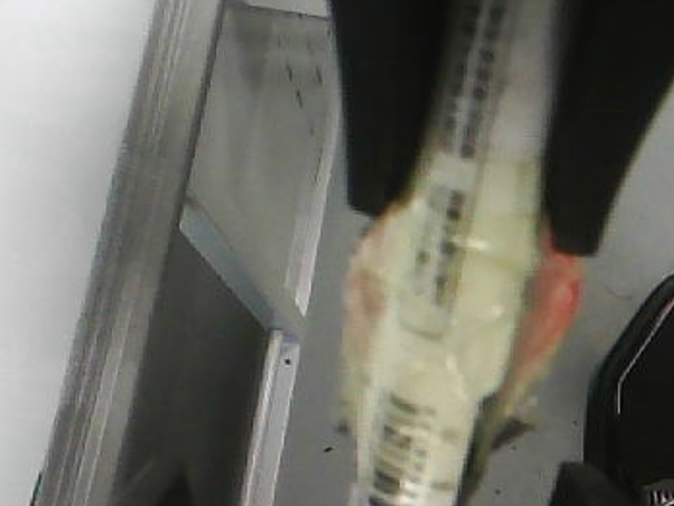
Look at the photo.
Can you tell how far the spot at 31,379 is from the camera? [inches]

9

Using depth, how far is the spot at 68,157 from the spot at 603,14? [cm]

19

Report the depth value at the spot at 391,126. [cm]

9

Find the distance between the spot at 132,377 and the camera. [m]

0.25

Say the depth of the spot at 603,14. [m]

0.08

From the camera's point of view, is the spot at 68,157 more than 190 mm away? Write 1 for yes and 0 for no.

1

